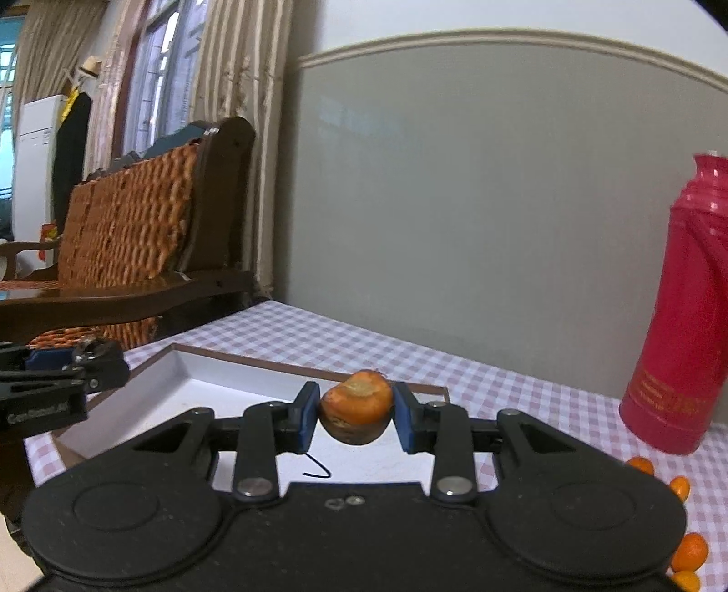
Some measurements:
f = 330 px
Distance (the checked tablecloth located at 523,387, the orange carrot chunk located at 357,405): 39.9 cm
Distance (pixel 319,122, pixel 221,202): 26.5 cm
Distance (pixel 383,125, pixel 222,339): 46.7 cm
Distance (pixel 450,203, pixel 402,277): 15.7 cm
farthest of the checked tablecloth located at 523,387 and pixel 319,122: pixel 319,122
